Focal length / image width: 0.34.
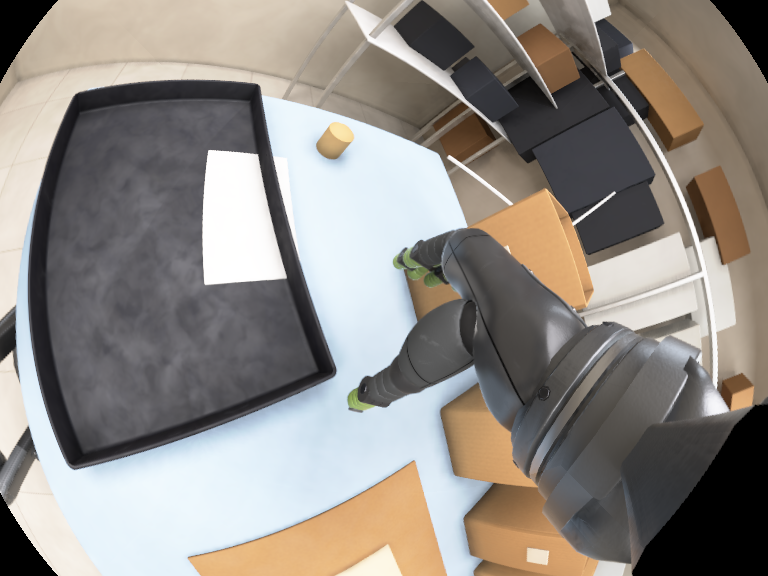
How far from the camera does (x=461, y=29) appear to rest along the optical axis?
1.246m

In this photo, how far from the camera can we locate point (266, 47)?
1125 mm

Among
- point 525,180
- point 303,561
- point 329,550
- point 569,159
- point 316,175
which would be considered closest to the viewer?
point 303,561

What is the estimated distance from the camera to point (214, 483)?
0.671 ft

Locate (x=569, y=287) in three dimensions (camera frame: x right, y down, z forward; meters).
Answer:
(0.240, -0.001, 0.280)

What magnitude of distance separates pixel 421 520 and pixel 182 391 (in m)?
0.456

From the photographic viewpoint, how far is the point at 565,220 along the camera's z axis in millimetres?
438

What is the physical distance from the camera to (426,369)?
106 millimetres

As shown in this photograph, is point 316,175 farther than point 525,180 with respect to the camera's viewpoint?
No

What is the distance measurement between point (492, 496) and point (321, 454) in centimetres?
47.0

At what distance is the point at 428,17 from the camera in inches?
31.46

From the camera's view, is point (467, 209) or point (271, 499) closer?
point (271, 499)

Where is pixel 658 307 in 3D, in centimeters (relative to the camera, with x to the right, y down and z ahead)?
(147.5, 10.5, 85.0)

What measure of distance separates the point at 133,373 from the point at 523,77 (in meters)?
2.244

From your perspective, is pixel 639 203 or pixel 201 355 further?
pixel 639 203

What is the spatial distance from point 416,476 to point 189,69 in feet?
7.603

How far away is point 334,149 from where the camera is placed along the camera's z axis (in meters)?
0.445

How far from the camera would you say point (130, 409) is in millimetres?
169

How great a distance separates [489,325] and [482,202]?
226.9 cm

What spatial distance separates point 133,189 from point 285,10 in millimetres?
1756

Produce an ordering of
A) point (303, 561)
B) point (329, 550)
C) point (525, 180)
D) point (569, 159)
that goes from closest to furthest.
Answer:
point (303, 561), point (329, 550), point (569, 159), point (525, 180)

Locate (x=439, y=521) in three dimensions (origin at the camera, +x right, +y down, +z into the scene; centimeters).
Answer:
(11.4, 47.9, 37.9)

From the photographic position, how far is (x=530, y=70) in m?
0.987
